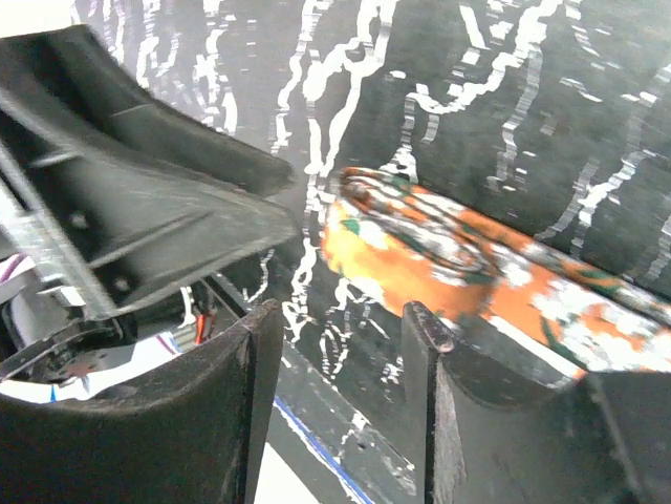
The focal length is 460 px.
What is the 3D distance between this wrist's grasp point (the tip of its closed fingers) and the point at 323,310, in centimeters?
15.5

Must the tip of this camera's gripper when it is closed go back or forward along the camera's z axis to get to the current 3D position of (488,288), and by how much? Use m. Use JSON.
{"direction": "forward", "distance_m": 0.036}

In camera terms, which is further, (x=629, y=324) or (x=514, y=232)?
(x=514, y=232)

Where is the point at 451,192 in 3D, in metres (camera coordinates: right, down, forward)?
(0.055, -0.028, 0.211)

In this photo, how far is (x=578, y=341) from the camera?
0.170m

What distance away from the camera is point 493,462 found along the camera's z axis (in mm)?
52

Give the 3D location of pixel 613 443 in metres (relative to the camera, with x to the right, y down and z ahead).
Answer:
(0.021, 0.014, 0.032)

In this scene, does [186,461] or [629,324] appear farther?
[629,324]

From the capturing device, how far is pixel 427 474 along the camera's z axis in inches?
3.86

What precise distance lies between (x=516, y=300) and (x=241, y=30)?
0.754 ft

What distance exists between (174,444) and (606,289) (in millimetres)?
163

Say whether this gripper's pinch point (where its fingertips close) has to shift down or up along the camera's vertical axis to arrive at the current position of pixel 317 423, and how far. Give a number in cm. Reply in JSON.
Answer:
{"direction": "down", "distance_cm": 11.2}

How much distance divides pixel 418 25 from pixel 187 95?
212 millimetres

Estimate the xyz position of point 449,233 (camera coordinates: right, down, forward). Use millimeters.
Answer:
(49, -8, 191)

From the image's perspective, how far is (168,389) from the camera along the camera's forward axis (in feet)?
0.252

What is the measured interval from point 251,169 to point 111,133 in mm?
65

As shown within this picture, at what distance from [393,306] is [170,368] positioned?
4.95 inches

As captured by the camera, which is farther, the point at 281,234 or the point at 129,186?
the point at 281,234

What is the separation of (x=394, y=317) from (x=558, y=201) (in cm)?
11.4

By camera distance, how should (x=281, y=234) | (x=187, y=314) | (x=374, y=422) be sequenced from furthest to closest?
(x=187, y=314), (x=374, y=422), (x=281, y=234)

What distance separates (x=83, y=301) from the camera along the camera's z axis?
0.184 m

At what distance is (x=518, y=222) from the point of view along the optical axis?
0.191 meters

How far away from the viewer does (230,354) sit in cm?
9.6

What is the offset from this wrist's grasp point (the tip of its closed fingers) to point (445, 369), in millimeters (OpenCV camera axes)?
(19, 3, -63)

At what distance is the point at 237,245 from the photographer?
0.195 meters

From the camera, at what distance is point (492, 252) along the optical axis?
186mm

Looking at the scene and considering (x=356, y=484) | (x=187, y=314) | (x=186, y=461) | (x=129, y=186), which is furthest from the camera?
(x=187, y=314)
